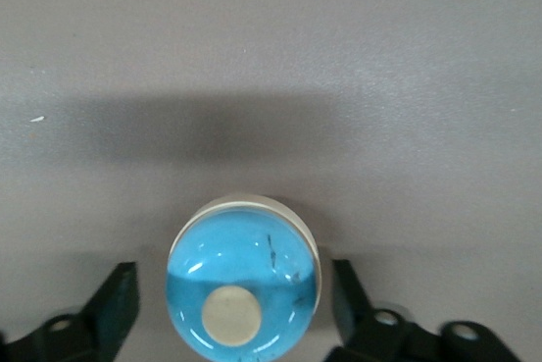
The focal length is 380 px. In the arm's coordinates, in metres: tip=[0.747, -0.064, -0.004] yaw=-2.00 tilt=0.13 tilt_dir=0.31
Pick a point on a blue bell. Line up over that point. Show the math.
Blue bell: at (242, 281)
Where the gripper would land: (234, 272)
Error right in the image ≈ 0.009 m
Error up in the image ≈ 0.012 m, ignoring height (the point only appears below the landing spot because of the viewpoint)
Image right, in the arm's axes = (cos(yaw), sin(yaw)) = (cos(-2.00), sin(-2.00)) = (-0.416, -0.909)
Image up, in the arm's axes = (-sin(yaw), cos(yaw)) = (0.909, -0.416)
Move = error right · image right + error up · image up = 0.009 · (-0.416, -0.909) + 0.012 · (0.909, -0.416) = (0.007, -0.013) m
Target = tip + move = (0.747, -0.064) + (0.007, -0.013) = (0.754, -0.077) m
Distance to move = √(0.007² + (-0.013)²) = 0.015 m
Lined up to begin with (within 0.02 m)? 0.015 < 0.02, so yes
